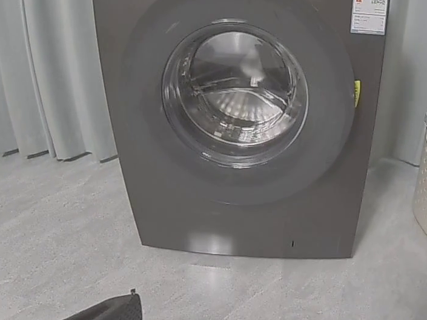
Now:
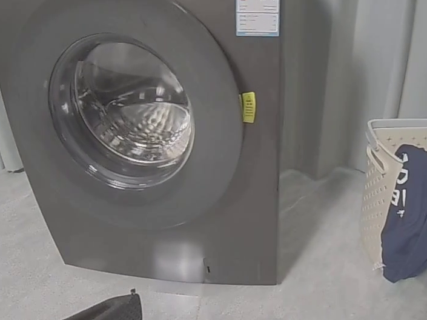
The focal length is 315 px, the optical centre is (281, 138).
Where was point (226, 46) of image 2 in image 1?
[342, 40]
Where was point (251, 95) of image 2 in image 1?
[357, 83]
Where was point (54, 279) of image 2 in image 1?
[130, 260]
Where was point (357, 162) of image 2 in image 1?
[401, 153]
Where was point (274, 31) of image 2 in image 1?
[381, 31]
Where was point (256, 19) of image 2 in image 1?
[367, 20]
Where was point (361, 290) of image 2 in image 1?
[422, 261]
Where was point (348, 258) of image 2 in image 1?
[407, 235]
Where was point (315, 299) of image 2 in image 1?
[385, 270]
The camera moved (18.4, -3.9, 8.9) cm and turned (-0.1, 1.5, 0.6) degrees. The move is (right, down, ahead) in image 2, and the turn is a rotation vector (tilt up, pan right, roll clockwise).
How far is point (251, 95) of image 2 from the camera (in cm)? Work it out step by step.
Match in image 1: (357, 83)
Lens distortion: small
Corrected for the turn = (357, 83) rotated by (0.1, -1.5, -0.6) degrees = (348, 82)
Parallax in x = 348 - 251 = 97 px
Pixels from centre = 348 - 281 = 67 px
Depth = (focal length * move right - pixels from centre * move ahead) / parallax = (315 * 18.4 - 67 * 8.9) / 97 = (5796 - 596.3) / 97 = 5199.7 / 97 = 53.6 cm
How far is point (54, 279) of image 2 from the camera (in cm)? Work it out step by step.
Match in image 1: (130, 260)
Lens distortion: too large to triangulate
Depth by eye ≈ 70.5 cm
